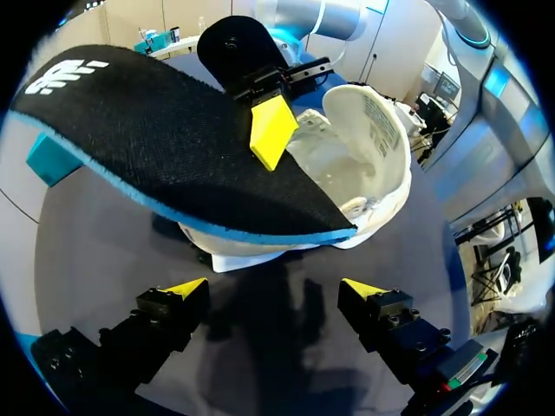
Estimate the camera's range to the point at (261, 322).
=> around 16.7 centimeters
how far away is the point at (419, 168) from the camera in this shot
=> around 29.5 centimeters
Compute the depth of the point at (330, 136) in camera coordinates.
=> around 14.8 centimeters
